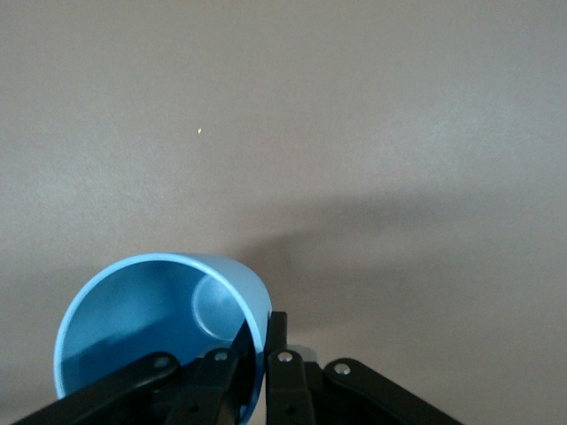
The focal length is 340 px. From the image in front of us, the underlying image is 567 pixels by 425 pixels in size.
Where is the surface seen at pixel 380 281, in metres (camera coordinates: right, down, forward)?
(0.078, 0.054, 0.285)

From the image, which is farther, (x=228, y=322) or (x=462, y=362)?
(x=462, y=362)

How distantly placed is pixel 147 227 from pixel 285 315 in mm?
150

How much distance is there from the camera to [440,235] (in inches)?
11.41

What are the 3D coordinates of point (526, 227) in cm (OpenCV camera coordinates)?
(21.2, 1.0, 30.0)

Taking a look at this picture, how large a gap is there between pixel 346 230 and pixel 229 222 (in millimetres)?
95

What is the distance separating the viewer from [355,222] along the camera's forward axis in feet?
0.919

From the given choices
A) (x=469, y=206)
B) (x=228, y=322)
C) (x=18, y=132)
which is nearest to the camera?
(x=228, y=322)

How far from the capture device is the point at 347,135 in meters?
0.276

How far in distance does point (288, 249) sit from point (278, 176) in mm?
58

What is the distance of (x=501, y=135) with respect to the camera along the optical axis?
0.293 meters

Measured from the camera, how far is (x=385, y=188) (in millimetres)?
282

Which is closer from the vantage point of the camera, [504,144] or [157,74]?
[157,74]

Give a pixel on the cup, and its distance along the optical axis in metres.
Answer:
[151, 310], 0.177 metres

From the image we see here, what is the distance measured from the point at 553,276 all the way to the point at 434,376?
140 mm

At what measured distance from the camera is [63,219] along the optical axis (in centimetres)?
25.2

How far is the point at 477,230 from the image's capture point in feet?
0.965

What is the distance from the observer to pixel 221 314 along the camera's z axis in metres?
0.215
